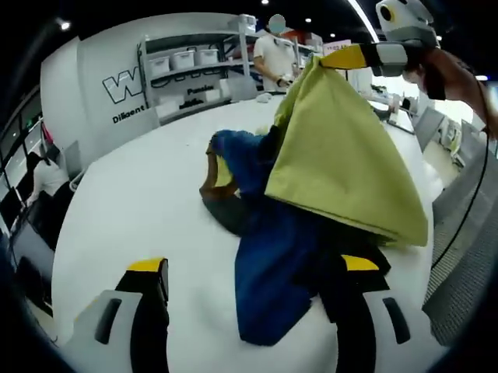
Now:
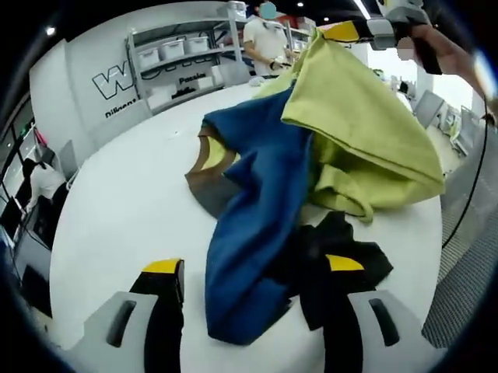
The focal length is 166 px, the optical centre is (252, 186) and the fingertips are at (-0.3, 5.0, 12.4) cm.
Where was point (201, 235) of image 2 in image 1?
[215, 248]
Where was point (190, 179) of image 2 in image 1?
[203, 195]
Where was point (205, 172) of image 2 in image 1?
[217, 189]
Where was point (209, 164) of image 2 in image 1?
[221, 182]
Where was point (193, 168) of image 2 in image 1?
[205, 184]
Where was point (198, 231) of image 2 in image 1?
[212, 243]
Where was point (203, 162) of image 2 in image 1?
[214, 180]
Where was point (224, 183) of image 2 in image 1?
[237, 201]
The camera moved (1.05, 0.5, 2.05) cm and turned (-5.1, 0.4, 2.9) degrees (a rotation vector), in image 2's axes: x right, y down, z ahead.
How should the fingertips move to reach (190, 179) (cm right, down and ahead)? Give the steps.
Match in image 1: (203, 195)
Lens distortion: too large to triangulate
Estimated depth ≈ 21.6 cm
Right of the camera ≈ -8.6 cm
Down from the camera ≈ -0.9 cm
From the fingertips = (right, down, depth) − fingertips = (-8.6, -0.9, 21.6) − (-0.3, 5.0, 12.4) = (-8.3, -5.9, 9.2) cm
Between the fingers? no
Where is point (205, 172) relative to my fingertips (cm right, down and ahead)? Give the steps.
Match in image 1: (217, 189)
Lens distortion: small
With the camera's turn undone = (217, 189) rotated by (5.1, -0.4, -2.9) degrees = (216, 176)
Shift in x = 216 − 205 = 11 px
Pixels from centre = 216 − 252 = -36 px
Depth = (focal length × move right − pixels from centre × move ahead) / shift = (166 × 1.05 − (-36) × 2.05) / 11 = (174.3 − (-73.8)) / 11 = 248.1 / 11 = 22.6 cm
Right of the camera ≈ -6.7 cm
Down from the camera ≈ -2.0 cm
From the fingertips = (right, down, depth) − fingertips = (-6.7, -2.0, 22.6) − (-0.3, 5.0, 12.4) = (-6.4, -7.0, 10.2) cm
Between the fingers? no
